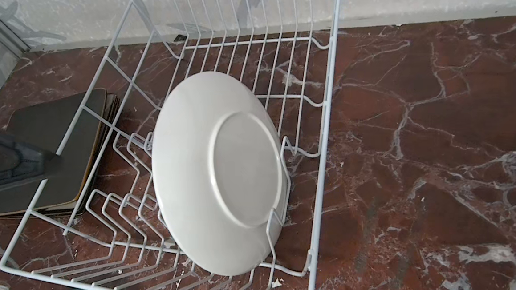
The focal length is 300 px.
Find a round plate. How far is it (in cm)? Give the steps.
Position in the image: (219, 178)
Edges: (199, 73), (237, 273)
Apparent size = sqrt((237 - 199)^2 + (273 - 73)^2) = 204 px
Physical size: about 18.8 cm
Depth = focal length * physical size / apparent size = 300 * 18.8 / 204 = 27.6 cm
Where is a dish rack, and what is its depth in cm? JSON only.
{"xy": [245, 19], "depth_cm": 57.0}
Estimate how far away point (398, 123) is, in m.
0.403
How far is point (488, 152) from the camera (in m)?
0.358
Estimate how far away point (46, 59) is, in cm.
69.4
